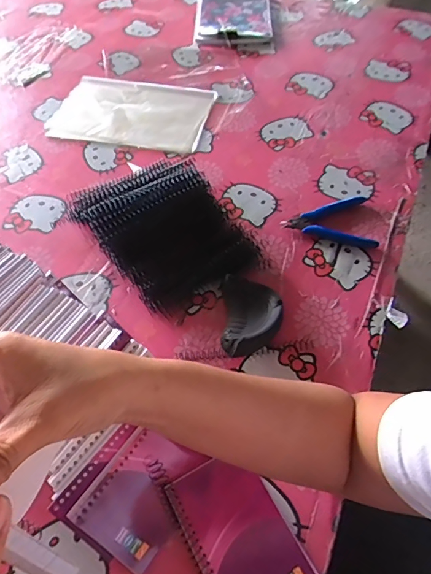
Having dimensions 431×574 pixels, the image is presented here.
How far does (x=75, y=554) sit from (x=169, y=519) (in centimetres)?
8.7

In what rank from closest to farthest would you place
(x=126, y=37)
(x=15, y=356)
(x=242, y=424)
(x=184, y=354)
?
(x=15, y=356)
(x=242, y=424)
(x=184, y=354)
(x=126, y=37)

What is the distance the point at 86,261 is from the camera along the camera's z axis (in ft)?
1.810

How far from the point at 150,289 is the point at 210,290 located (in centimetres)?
7.4

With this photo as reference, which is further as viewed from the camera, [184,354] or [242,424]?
[184,354]

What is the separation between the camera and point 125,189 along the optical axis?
56.1 centimetres

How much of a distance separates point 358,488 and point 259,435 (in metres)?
0.113

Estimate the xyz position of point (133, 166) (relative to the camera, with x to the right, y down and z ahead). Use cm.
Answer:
(-12.6, -18.6, 64.9)

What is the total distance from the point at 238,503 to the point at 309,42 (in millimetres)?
853

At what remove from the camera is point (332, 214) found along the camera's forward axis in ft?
1.904

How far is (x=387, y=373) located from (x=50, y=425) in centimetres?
159.7

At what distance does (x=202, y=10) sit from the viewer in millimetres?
911

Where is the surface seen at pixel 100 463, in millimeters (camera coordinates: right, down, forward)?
(-100, 154, 367)

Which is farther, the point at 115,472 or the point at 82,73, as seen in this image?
the point at 82,73

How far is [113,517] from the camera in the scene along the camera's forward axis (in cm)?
36.3

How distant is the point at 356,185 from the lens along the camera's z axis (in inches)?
24.27

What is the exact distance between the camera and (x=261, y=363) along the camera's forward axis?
467 mm

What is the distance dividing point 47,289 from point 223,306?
197mm

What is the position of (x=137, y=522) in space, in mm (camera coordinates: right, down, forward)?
(-68, 207, 369)

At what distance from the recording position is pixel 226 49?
0.829m

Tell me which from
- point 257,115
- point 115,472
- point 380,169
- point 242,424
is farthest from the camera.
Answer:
point 257,115

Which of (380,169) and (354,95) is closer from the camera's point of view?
(380,169)

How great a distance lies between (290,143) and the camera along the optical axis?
2.194 ft
